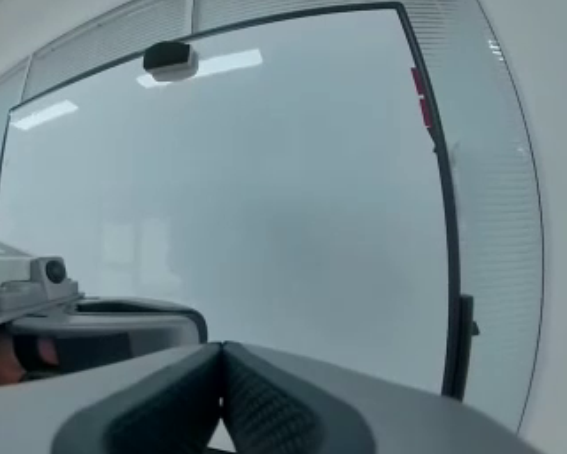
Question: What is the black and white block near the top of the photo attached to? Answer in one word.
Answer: Whiteboard

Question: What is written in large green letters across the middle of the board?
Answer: Nothing; the middle of the board is blank.

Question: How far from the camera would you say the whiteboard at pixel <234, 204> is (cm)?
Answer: 49.5 cm

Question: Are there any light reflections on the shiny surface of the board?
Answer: Yes, bright reflections near the top.

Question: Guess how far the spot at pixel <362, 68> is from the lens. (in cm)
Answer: 48.2 cm

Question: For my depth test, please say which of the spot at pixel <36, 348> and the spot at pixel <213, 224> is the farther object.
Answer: the spot at pixel <213, 224>

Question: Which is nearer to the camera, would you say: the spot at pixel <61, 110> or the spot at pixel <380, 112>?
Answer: the spot at pixel <380, 112>

